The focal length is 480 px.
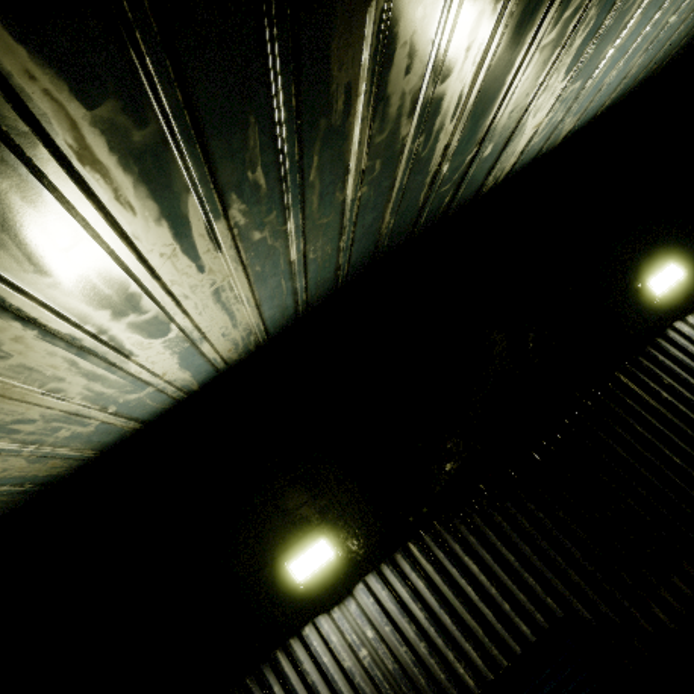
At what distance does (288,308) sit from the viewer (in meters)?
4.58

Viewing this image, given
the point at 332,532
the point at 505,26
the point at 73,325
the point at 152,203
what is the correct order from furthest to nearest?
the point at 332,532
the point at 505,26
the point at 73,325
the point at 152,203

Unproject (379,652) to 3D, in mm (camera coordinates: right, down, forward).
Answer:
(297, 2766, 4105)

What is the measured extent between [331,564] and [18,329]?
344cm

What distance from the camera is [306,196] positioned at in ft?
10.1

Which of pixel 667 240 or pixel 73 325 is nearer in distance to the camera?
pixel 73 325

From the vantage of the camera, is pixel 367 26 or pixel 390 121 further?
pixel 390 121

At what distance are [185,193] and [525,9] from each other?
2189mm

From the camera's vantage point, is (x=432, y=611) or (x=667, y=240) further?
(x=667, y=240)

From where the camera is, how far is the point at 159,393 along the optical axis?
14.0 ft

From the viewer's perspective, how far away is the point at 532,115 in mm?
4480

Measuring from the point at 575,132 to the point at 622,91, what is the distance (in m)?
0.61

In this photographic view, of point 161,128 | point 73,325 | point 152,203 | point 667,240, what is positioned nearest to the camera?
point 161,128

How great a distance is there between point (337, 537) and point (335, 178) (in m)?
3.37

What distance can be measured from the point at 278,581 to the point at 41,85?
14.3 feet

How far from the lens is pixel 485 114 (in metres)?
3.78

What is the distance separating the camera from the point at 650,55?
208 inches

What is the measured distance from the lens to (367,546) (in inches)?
182

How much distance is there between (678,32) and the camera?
5.22m

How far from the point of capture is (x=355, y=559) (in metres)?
4.58

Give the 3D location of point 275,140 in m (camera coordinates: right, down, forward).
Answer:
(-0.33, -0.96, 2.43)

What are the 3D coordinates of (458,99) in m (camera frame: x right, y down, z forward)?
(0.73, -1.58, 3.29)

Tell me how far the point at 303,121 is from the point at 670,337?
191 inches
